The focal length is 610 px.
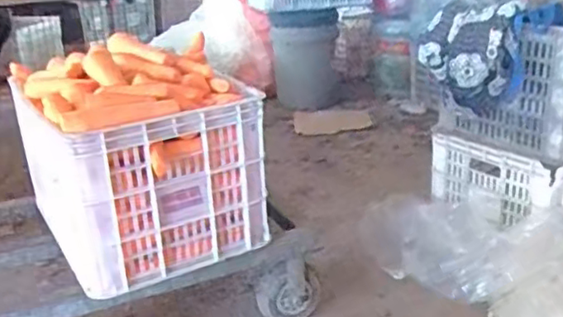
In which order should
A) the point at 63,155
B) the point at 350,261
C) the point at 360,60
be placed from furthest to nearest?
the point at 360,60, the point at 350,261, the point at 63,155

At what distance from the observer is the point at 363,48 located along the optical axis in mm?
2833

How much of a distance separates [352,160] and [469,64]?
2.497ft

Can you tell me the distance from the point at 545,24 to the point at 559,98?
146mm

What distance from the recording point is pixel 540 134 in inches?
49.33

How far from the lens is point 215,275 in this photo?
3.541 feet

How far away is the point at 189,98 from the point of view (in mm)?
1011

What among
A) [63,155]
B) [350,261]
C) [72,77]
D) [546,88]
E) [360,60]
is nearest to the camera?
[63,155]

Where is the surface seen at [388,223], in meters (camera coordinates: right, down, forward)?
(0.255, 0.153, 1.456)

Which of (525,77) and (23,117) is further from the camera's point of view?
(525,77)

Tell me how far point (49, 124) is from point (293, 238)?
1.571ft

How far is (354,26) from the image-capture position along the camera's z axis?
2.66 metres

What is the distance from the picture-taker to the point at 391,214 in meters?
1.49

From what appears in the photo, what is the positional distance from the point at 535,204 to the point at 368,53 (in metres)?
1.69

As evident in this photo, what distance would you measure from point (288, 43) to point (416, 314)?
1.57m

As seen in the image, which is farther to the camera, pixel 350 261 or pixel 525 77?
pixel 350 261

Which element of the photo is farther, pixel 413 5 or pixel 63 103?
pixel 413 5

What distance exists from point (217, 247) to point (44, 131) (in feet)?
1.13

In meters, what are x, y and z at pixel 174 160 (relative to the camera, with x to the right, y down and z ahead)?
(-0.170, 0.003, 0.972)

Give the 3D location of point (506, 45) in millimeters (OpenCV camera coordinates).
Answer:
(441, -222, 1194)

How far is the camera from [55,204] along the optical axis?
1056 mm

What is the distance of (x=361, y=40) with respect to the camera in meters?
2.78

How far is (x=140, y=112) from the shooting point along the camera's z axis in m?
0.97
